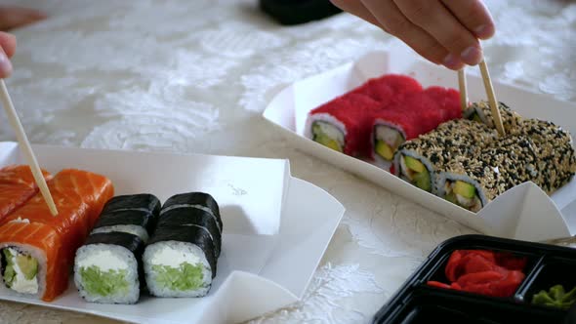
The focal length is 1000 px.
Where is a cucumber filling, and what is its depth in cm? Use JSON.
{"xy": [180, 276], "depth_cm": 52.1}
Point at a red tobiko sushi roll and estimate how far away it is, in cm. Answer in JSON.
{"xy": [344, 124], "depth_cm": 64.8}
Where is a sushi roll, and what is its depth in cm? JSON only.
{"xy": [439, 150], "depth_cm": 59.3}
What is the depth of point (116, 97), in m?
0.751
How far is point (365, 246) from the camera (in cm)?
55.0
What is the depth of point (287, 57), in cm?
80.7
